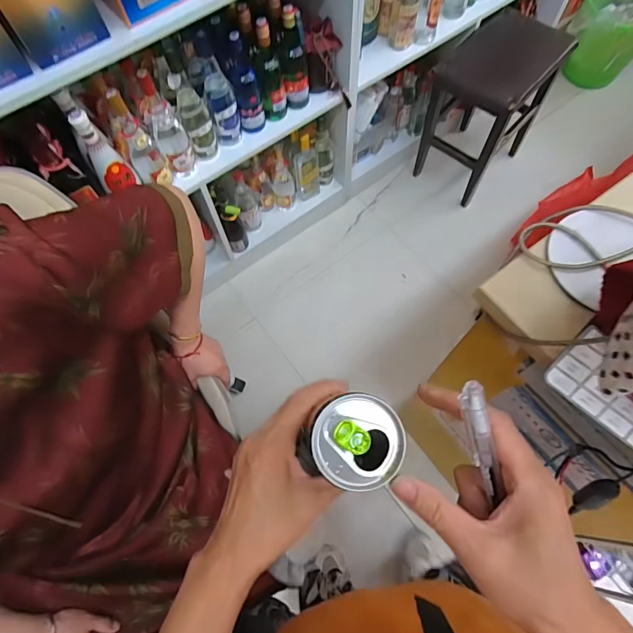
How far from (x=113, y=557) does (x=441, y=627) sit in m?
0.532

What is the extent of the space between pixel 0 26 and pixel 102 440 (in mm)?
632

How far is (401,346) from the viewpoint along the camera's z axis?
1587 mm

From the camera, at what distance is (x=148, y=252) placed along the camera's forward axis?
0.537 metres

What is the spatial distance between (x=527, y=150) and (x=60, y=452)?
170.9 centimetres

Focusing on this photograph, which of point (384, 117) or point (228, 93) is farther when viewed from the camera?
point (384, 117)

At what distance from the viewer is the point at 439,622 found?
18.01 inches

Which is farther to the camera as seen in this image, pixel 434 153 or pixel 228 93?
pixel 434 153

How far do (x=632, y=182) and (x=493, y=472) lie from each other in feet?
1.677

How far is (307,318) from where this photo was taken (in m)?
1.582

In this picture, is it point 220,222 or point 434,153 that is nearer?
point 220,222

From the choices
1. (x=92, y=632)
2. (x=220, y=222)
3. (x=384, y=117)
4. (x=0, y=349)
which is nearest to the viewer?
(x=0, y=349)

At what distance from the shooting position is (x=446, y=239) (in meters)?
1.550

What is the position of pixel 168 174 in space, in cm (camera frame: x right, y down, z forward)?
(-35.7, -34.2, 101.4)

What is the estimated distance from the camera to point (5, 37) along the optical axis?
63.5 centimetres

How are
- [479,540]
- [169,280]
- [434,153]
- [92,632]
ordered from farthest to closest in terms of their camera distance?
[434,153], [92,632], [169,280], [479,540]

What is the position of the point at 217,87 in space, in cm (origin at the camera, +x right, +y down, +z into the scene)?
(-22.8, -53.0, 97.4)

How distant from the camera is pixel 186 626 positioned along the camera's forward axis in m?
0.265

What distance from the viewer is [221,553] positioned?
283 mm

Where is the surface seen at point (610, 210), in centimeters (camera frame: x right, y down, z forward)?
(37.4, -13.5, 55.0)

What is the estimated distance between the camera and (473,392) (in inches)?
9.64

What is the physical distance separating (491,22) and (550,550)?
1.560 metres

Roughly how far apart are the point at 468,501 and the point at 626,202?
486 millimetres
